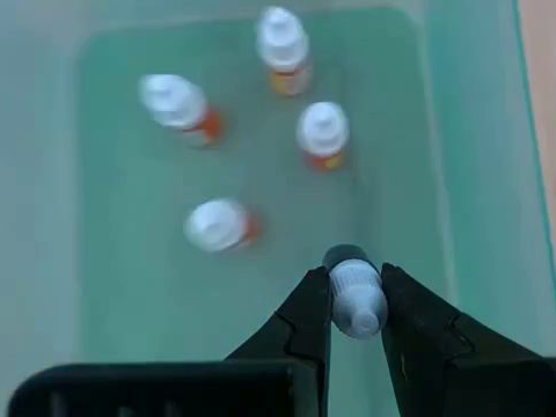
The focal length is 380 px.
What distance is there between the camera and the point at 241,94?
0.626 ft

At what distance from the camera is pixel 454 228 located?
17.0 cm

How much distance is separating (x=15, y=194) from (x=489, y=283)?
0.760 feet

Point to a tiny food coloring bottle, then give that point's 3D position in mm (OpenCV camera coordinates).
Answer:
[356, 298], at (18, 21, 85)

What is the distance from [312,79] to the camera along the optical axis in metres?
0.19

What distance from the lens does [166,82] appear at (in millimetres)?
151

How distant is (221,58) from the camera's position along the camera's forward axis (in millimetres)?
195

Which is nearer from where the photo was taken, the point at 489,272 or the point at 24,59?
the point at 489,272

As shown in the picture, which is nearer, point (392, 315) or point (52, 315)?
point (392, 315)

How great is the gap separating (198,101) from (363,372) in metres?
0.14

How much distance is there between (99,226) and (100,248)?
0.42 inches

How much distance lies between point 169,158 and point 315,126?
80 mm

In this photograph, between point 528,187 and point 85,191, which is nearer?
point 528,187

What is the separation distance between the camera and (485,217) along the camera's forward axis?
0.17 m

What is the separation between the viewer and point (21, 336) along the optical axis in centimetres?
18.5

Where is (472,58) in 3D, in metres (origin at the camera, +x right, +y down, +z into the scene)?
(0.097, -0.075, 0.179)

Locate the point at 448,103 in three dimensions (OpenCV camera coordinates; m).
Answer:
(0.084, -0.052, 0.178)

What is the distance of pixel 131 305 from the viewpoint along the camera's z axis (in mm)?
183
